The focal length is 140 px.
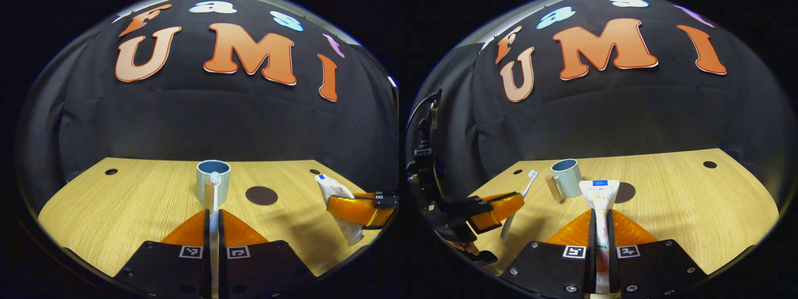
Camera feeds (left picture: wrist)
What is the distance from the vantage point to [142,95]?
43.8cm

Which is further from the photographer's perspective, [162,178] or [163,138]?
[163,138]

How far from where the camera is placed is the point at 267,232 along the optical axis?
193mm

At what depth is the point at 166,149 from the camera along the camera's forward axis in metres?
0.532

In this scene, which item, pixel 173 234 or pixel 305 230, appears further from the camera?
pixel 305 230

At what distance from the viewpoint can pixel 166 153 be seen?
0.540m

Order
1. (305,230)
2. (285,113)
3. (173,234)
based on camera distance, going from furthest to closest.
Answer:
(285,113) → (305,230) → (173,234)

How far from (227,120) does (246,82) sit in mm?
175

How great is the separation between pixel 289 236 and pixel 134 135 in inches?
24.90

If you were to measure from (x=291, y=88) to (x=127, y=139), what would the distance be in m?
0.725

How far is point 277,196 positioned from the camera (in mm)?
303

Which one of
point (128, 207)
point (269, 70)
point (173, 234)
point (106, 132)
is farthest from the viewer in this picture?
point (106, 132)

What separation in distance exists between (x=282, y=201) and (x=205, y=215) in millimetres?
288

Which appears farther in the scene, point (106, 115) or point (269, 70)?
point (106, 115)

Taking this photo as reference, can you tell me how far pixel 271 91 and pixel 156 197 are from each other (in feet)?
1.784

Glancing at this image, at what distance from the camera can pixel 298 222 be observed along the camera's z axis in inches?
7.74

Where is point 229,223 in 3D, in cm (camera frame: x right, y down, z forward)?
(2.5, 7.4, 9.7)

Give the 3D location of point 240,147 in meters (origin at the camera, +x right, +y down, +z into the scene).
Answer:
(0.160, -0.011, 0.508)

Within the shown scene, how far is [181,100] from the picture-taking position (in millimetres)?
441

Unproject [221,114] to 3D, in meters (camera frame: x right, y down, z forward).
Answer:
(0.076, -0.142, 0.453)

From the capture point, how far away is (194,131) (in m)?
0.490

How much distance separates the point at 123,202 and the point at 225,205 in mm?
266

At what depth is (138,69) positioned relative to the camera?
387 mm
